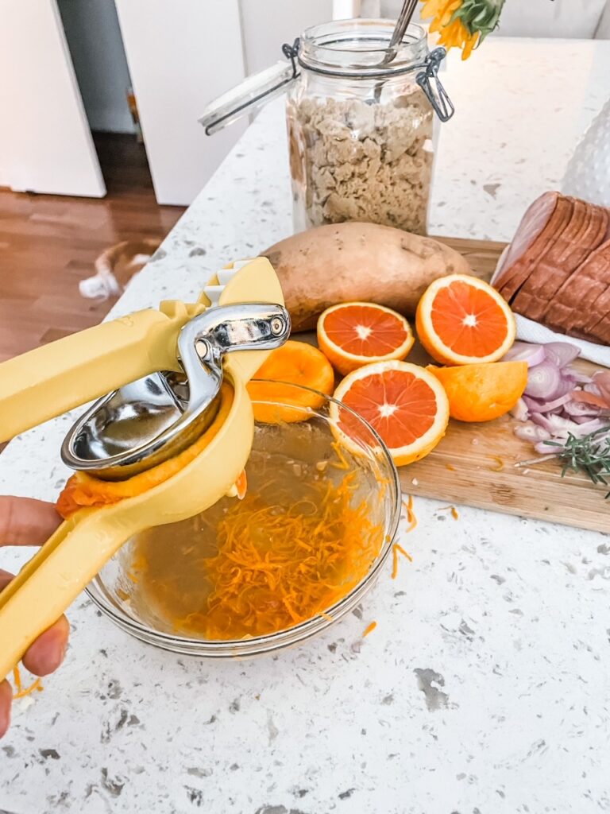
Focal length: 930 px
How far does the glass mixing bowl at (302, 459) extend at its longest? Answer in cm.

18.3

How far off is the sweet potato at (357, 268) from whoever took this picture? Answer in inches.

26.1

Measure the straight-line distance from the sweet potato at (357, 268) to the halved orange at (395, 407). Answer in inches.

4.8

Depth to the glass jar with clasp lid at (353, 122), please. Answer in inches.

25.4

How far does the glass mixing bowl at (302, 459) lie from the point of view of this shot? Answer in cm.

57.4

